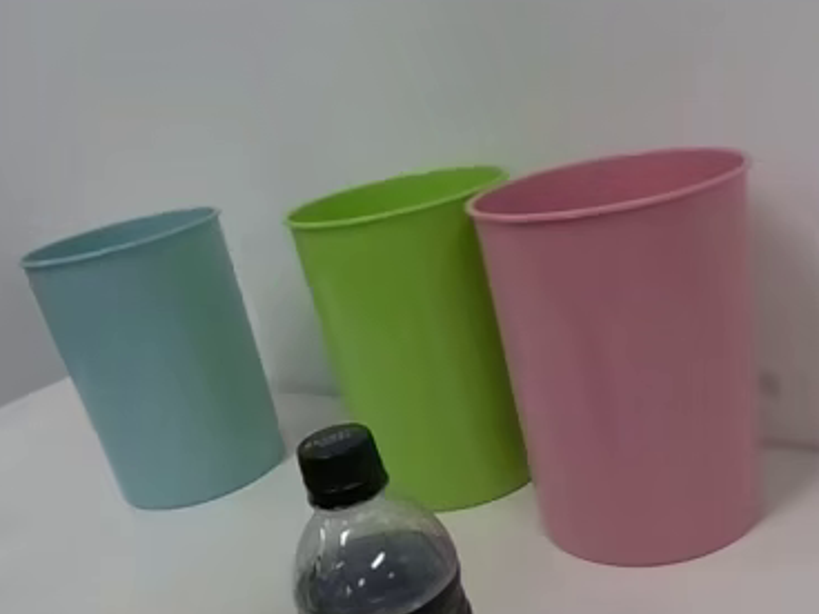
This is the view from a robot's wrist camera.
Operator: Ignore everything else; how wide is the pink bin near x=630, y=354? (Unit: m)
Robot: Approx. 0.144 m.
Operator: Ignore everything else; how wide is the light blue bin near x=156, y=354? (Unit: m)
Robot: Approx. 0.149 m.
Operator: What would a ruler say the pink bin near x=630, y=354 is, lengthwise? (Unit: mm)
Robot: Approx. 266 mm.
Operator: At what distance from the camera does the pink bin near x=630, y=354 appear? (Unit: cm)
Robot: Approx. 47.8 cm.
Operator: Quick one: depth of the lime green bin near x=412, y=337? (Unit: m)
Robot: Approx. 0.588 m.
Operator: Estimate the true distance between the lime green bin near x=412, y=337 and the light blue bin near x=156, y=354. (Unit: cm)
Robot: Approx. 23.4 cm.
